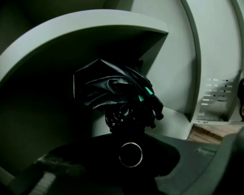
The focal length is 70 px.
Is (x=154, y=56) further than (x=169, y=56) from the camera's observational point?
Yes

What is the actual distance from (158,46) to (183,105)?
151 millimetres

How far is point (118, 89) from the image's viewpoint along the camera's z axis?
0.083m

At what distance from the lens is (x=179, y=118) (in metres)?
0.134

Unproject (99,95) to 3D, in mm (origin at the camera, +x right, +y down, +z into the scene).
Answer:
(-27, -3, 83)

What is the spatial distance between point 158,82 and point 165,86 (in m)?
0.024

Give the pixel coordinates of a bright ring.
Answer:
(129, 155)

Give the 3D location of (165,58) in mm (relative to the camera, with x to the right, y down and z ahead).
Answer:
(95, -85, 125)

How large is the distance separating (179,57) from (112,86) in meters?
0.139

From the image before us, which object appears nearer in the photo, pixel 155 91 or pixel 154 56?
pixel 154 56

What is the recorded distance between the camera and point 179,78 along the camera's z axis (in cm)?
11.9

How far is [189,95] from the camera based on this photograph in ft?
0.369

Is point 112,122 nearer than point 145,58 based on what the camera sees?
Yes

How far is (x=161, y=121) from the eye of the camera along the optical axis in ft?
0.499

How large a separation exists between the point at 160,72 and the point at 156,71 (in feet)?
0.042

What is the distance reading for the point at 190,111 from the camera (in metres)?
0.120

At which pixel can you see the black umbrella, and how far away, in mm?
(111,91), 82 mm

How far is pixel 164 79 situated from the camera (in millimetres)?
154

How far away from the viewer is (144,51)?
0.530ft
